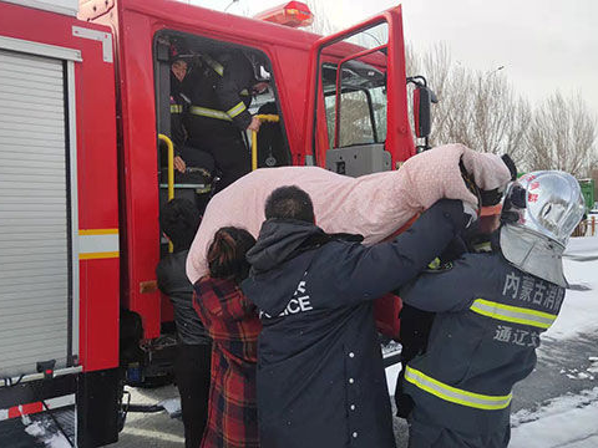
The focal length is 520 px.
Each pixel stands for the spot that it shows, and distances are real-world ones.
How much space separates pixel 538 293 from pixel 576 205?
378mm

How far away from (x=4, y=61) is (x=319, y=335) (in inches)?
72.9

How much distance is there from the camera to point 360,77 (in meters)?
4.07

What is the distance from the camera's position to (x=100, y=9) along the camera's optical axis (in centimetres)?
303

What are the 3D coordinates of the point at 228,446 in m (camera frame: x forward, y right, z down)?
(2.33, -0.31, 0.99)

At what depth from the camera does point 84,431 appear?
265 cm

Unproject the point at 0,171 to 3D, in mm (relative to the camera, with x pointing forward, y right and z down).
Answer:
(2352, -1309, -233)

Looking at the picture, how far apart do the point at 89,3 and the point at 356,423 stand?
2769mm

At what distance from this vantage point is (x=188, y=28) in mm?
3157

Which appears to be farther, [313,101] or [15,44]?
[313,101]

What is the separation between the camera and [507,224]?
6.81 ft

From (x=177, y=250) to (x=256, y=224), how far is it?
0.51 meters

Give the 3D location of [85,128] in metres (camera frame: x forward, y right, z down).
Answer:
(2.59, -1.04, -0.47)

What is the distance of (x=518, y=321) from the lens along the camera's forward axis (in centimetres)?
200

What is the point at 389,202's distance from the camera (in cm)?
227

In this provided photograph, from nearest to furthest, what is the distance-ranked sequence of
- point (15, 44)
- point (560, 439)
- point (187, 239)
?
point (15, 44) → point (187, 239) → point (560, 439)

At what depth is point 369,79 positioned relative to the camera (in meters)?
4.08

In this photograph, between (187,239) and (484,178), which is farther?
(187,239)

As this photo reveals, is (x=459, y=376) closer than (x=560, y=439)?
Yes

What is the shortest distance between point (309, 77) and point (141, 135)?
1.40m

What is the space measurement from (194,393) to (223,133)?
5.58 ft

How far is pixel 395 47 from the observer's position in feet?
10.8

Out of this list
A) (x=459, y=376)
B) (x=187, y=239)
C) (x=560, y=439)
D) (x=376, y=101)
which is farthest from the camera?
(x=376, y=101)
